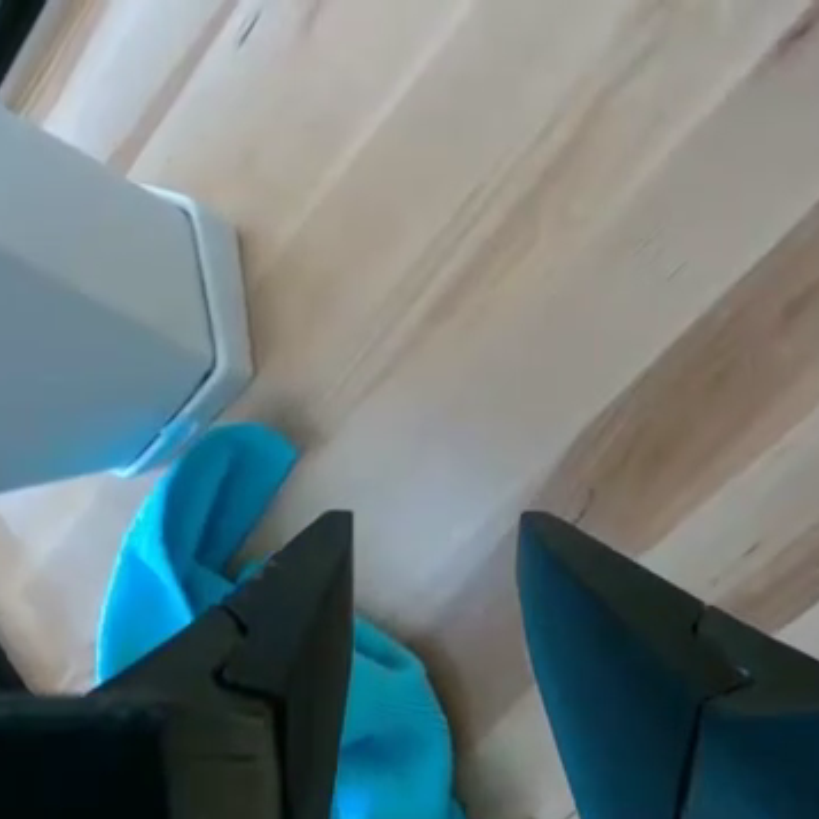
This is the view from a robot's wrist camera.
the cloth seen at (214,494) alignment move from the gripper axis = Left 77 mm, then down 75 mm.
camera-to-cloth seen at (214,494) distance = 299 mm.
